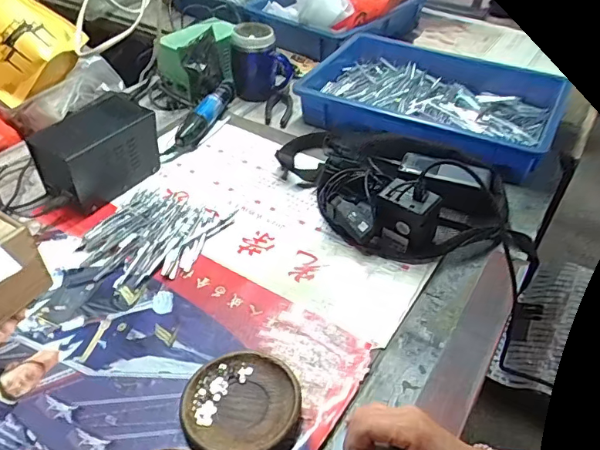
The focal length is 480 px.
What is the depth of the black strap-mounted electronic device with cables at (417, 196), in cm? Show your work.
Opposite edges: (275, 154), (537, 262)
Actual span ~ 41.2 cm
Apparent span = sqrt((537 - 275)**2 + (262 - 154)**2) = 283 px
Depth = focal length * actual span / apparent span = 480 * 41.2 / 283 = 69.9 cm
